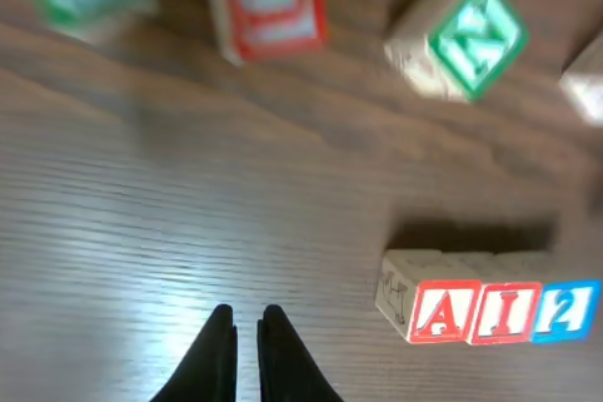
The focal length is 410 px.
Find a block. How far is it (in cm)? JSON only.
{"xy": [457, 41], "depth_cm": 13.6}
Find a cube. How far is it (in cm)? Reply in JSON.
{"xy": [601, 79], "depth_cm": 16.3}
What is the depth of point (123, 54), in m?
0.148
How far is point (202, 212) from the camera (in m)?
0.169
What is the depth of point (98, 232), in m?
0.164
